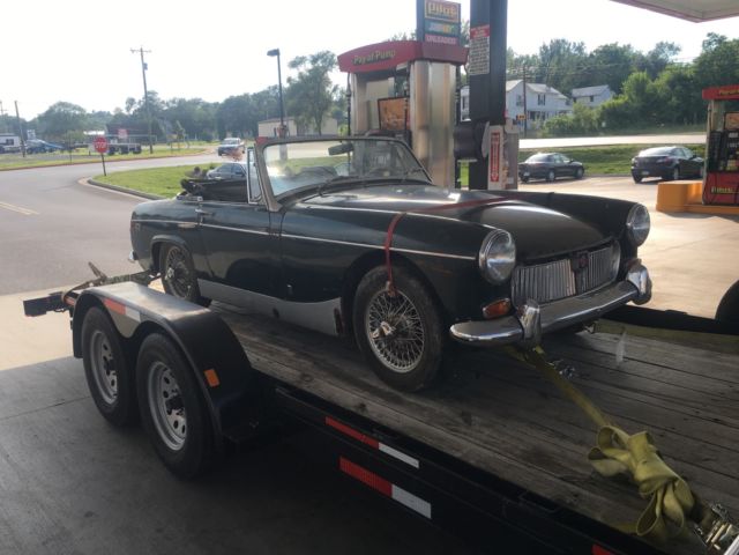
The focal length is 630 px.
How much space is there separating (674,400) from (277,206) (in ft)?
8.23

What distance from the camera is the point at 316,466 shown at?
3828 mm

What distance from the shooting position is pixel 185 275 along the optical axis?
200 inches

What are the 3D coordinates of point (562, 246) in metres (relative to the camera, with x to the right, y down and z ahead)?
(1.00, -0.16, 3.24)

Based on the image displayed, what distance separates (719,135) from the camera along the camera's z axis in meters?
14.9

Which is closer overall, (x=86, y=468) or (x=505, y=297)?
(x=505, y=297)

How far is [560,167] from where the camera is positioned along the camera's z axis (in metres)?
27.0

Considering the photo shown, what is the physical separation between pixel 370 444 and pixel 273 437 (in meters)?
0.81

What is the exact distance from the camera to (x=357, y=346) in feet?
12.2

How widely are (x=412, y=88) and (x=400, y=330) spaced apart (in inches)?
327

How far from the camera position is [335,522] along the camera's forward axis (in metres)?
3.24

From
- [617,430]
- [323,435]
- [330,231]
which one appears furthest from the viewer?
[330,231]

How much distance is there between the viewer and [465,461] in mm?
2299

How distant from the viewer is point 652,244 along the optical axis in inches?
442

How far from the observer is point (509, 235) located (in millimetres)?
2922

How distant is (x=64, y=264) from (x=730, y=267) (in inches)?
414

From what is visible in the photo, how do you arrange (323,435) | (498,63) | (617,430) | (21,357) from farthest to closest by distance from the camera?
(498,63) → (21,357) → (323,435) → (617,430)

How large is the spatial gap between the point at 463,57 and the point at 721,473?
9824mm

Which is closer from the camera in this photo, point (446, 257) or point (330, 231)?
point (446, 257)

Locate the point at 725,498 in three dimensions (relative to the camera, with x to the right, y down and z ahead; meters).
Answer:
(1.16, 0.72, 2.04)

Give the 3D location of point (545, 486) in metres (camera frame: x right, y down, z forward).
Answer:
(0.61, 0.72, 2.17)

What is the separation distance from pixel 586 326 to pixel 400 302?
1.24 metres

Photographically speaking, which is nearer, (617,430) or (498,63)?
(617,430)
